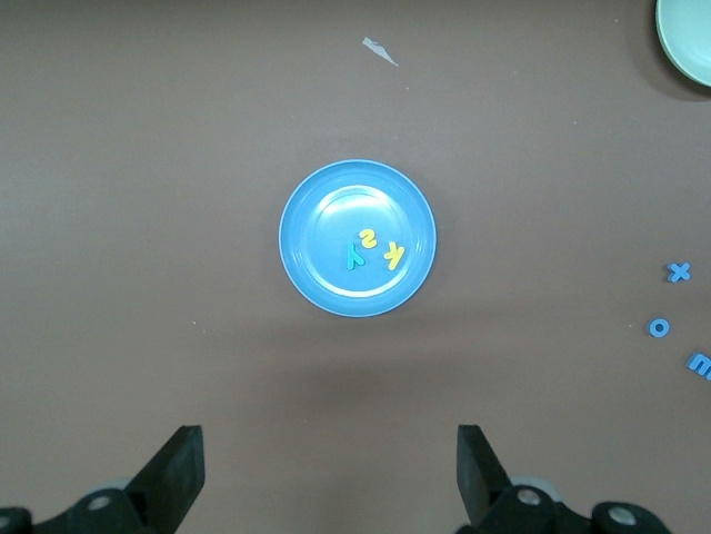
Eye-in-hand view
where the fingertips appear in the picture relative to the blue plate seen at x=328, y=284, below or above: below
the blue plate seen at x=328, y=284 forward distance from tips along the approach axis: 40 centimeters
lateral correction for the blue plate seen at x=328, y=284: left
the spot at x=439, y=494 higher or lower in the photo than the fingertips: lower
